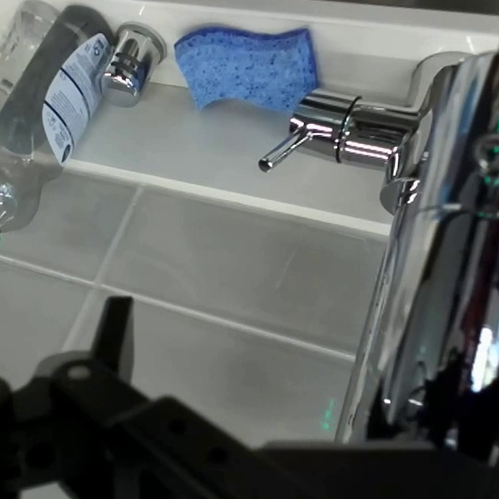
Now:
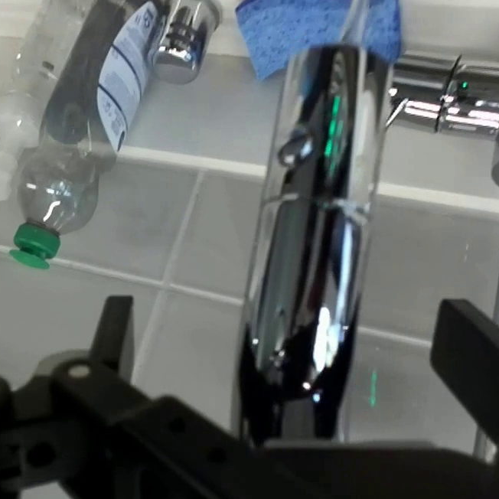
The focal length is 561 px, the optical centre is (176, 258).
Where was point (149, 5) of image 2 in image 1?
[100, 36]
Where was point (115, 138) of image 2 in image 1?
[59, 150]
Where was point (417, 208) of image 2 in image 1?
[325, 230]
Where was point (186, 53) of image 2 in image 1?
[129, 80]
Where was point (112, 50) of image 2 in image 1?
[61, 72]
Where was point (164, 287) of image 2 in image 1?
[95, 287]
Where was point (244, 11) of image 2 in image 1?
[181, 47]
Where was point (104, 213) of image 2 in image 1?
[49, 218]
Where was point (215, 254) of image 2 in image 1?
[143, 261]
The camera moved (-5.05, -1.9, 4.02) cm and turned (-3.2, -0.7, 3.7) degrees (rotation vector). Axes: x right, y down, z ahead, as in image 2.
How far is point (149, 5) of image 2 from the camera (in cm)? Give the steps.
In image 1: (100, 36)
Lens distortion: small
With the camera's turn undone = (100, 36) rotated by (3.2, 0.7, -3.7) degrees = (90, 5)
Disparity in x = 90 - 149 = -59 px
Pixels from centre = 90 - 176 = -86 px
Depth = (focal length * move right - pixels from centre * move ahead) / disparity = (561 * (-5.05) - (-86) * 4.02) / (-59) = (-2833.05 - (-345.72)) / (-59) = -2487.33 / (-59) = 42.2 cm
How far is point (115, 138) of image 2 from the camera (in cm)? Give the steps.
In image 1: (59, 150)
Lens distortion: small
With the camera's turn undone = (59, 150) rotated by (3.2, 0.7, -3.7) degrees = (57, 125)
Disparity in x = 57 - 115 = -58 px
Pixels from centre = 57 - 176 = -119 px
Depth = (focal length * move right - pixels from centre * move ahead) / disparity = (561 * (-5.05) - (-119) * 4.02) / (-58) = (-2833.05 - (-478.38)) / (-58) = -2354.67 / (-58) = 40.6 cm
